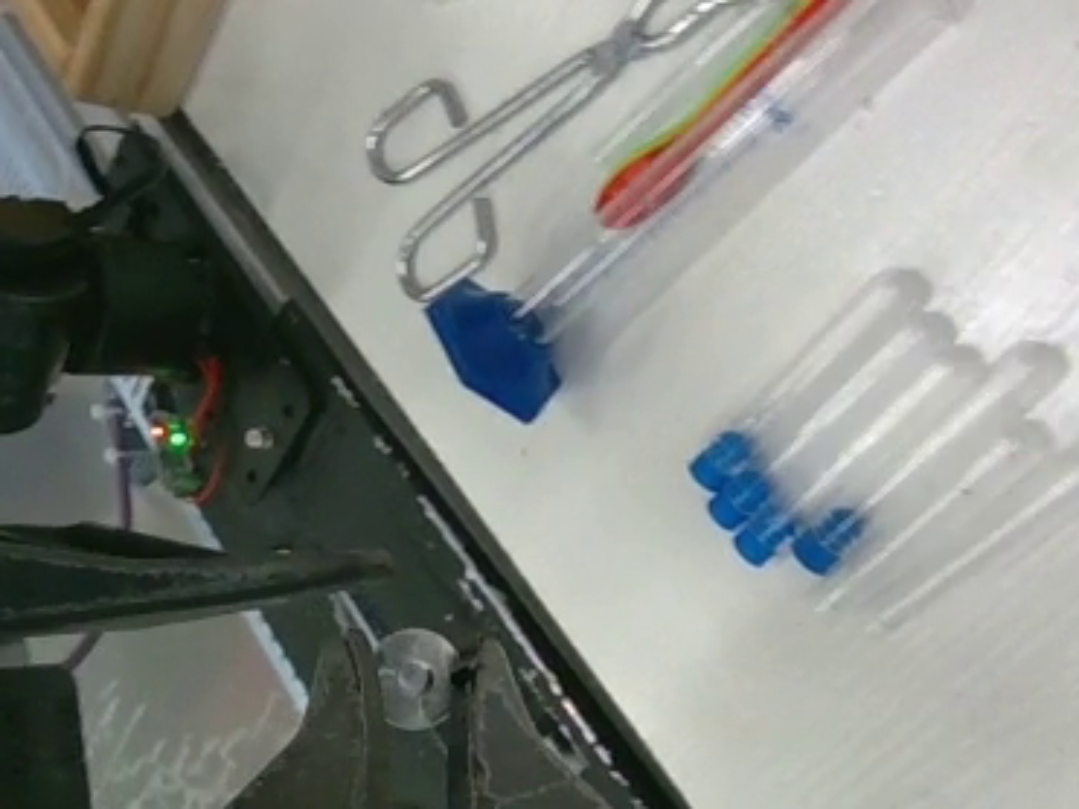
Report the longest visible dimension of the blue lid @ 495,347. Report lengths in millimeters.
51 millimeters
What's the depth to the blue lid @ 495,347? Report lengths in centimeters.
36.4 centimeters
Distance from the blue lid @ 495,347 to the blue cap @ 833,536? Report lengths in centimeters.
11.9 centimeters
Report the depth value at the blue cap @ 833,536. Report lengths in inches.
12.7 inches
